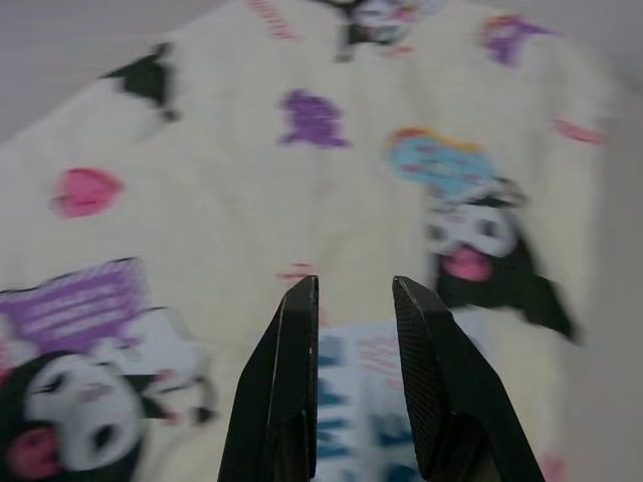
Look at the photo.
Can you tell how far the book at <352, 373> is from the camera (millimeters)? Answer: Approx. 330 mm.
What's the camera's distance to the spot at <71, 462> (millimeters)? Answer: Approx. 312 mm.
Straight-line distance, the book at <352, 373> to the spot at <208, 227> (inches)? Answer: Approx. 8.2 in.
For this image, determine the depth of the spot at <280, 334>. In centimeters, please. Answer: Approx. 8.3 cm.
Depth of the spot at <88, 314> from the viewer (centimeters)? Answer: Approx. 36.1 cm.
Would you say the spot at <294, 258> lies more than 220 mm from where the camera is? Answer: Yes.
